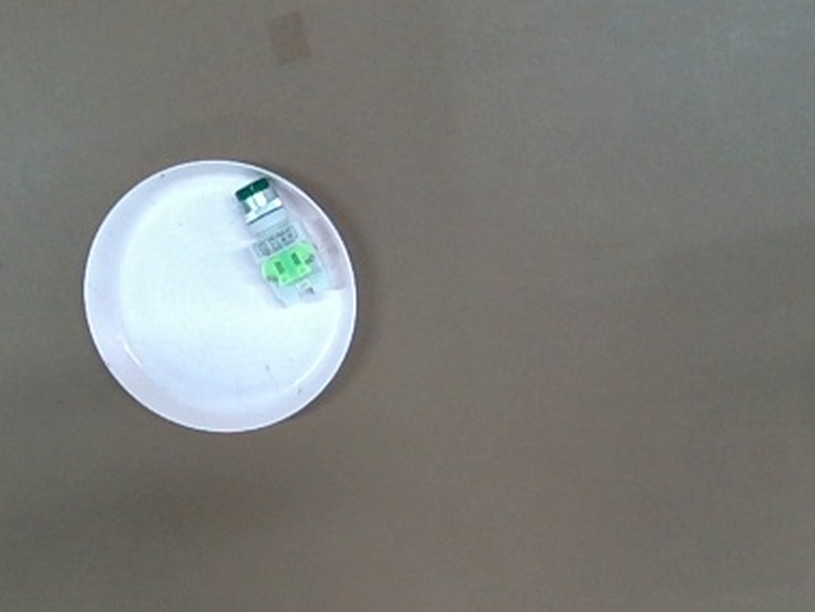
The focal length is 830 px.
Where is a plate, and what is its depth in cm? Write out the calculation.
Location: (196, 333)
Edges: (84, 296), (354, 296)
Size in the image = 354 - 84 = 270 px
Real size: about 18.5 cm
Depth = focal length * real size / size in the image = 830 * 18.5 / 270 = 56.9 cm
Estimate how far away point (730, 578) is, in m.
0.608
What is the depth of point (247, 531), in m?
0.614
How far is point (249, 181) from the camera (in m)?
0.552
